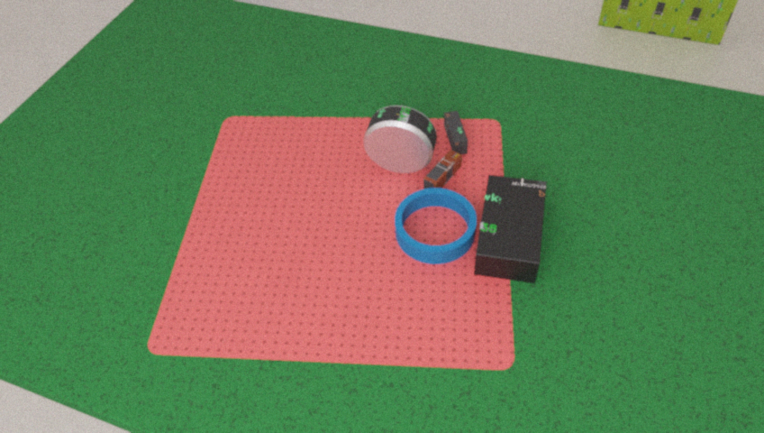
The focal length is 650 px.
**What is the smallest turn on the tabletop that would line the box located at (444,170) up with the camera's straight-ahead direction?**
40 deg

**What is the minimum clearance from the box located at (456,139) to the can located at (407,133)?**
26 mm

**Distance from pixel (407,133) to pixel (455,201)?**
95 mm

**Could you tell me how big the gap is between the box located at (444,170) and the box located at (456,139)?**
10 mm

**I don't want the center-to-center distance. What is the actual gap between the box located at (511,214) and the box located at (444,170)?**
50 mm

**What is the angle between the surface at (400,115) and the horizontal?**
3 deg

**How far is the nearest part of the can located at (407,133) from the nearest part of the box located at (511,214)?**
71 mm

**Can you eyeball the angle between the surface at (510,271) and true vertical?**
0 deg

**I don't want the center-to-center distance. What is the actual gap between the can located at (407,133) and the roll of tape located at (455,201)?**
37 mm

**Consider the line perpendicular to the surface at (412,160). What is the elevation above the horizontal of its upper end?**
0 deg

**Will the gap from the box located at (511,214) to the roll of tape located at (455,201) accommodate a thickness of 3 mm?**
yes

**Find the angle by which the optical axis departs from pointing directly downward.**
40 deg

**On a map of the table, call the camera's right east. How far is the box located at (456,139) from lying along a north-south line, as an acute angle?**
5 deg

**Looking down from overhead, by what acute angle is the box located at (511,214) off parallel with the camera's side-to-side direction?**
77 deg

